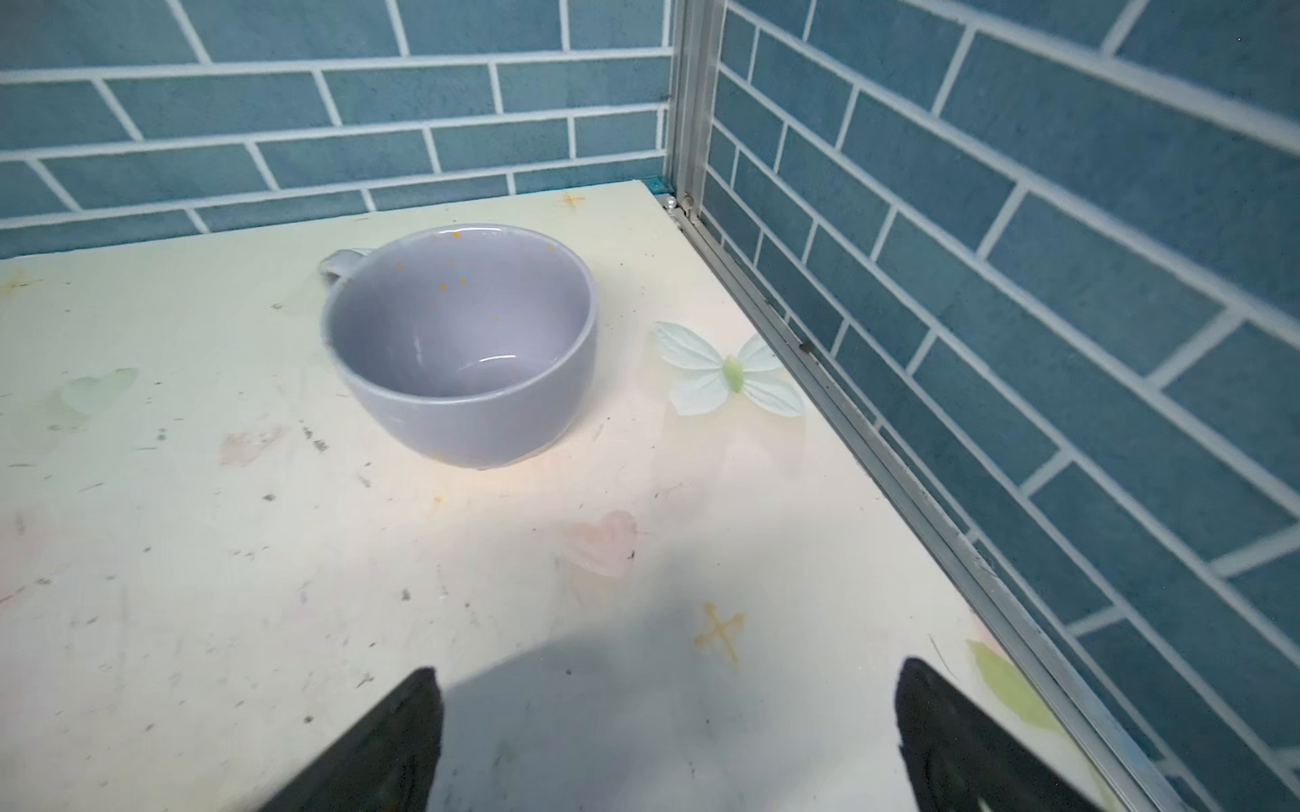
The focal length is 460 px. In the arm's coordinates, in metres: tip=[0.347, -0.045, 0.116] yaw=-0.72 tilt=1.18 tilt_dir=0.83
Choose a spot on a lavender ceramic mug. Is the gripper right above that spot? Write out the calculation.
Lavender ceramic mug: at (464, 352)
Going straight down, the gripper lands at: (640, 757)
Gap right in the picture ≈ -0.108 m
Gap up in the picture ≈ 0.181 m
Picture right, in the arm's axes = (cos(yaw), sin(yaw)) = (cos(-0.72), sin(-0.72)) = (0.752, -0.659)
Picture up, in the arm's axes = (-sin(yaw), cos(yaw)) = (0.659, 0.752)
Move = gap right * picture right + gap up * picture up = -0.108 * (0.752, -0.659) + 0.181 * (0.659, 0.752) = (0.038, 0.207) m
Target = tip + move = (0.347, -0.045) + (0.038, 0.207) = (0.385, 0.162) m
Distance to move = sqrt(0.038^2 + 0.207^2) = 0.210 m
Lined up (within 0.02 m)? 0.210 >= 0.02, so no
